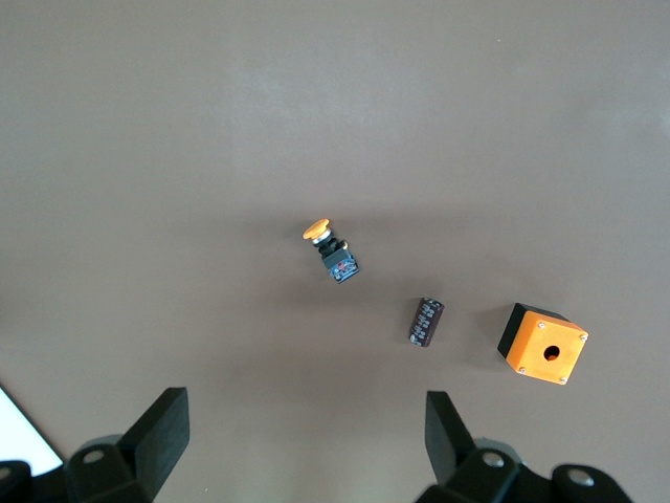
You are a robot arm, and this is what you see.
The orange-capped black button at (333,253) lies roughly 362 mm from the fingertips.
